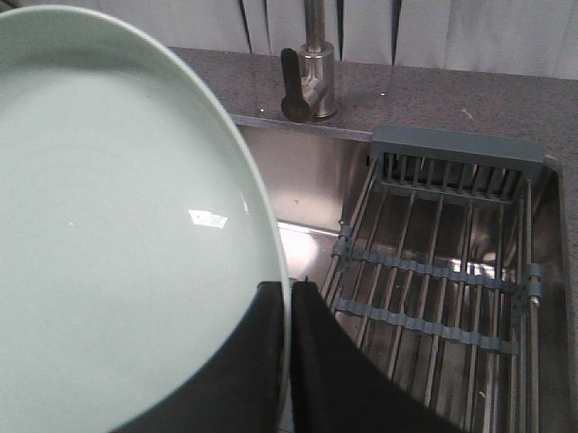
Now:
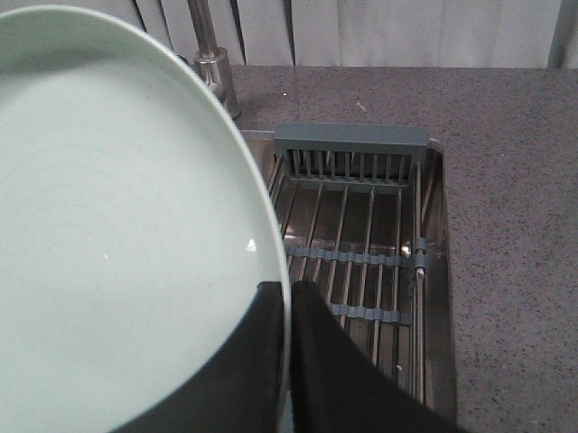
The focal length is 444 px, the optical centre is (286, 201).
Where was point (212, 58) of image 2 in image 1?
[318, 52]
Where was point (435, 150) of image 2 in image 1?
[550, 168]
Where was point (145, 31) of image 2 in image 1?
[245, 21]
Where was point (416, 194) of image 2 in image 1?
[526, 214]
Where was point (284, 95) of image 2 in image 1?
[383, 95]
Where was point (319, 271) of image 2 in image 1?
[410, 285]
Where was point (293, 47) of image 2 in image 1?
[395, 46]
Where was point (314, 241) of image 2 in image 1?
[406, 251]
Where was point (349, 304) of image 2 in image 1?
[443, 324]
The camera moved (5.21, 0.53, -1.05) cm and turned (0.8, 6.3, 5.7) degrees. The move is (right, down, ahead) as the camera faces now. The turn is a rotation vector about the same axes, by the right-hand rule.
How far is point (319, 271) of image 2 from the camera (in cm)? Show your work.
Match in image 1: (410, 285)
Lens distortion: small
Without the rotation = (410, 285) rotated by (-0.8, -6.3, -5.7) degrees = (367, 279)
Shift in x = 367 - 319 = 48 px
Pixels from centre = 367 - 286 = 81 px
Depth = (focal length * move right - pixels from centre * move ahead) / shift = (444 * 5.21 - 81 * (-1.05)) / 48 = (2313.24 - (-85.05)) / 48 = 2398.29 / 48 = 50.0 cm
